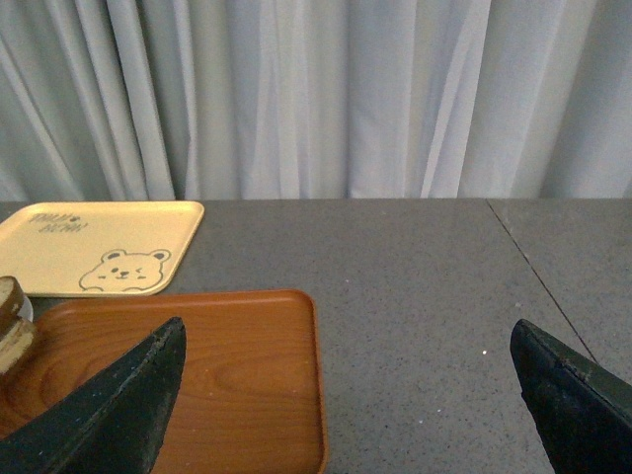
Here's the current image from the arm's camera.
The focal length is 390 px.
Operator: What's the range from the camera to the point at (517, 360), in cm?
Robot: 9.7 centimeters, roughly.
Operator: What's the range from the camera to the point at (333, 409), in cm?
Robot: 34.9 centimeters, roughly.
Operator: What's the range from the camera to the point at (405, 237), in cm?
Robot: 57.6 centimeters, roughly.
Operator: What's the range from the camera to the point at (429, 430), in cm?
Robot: 33.3 centimeters, roughly.
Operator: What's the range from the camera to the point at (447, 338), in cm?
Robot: 41.5 centimeters, roughly.
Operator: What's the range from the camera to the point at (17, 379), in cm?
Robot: 37.7 centimeters, roughly.
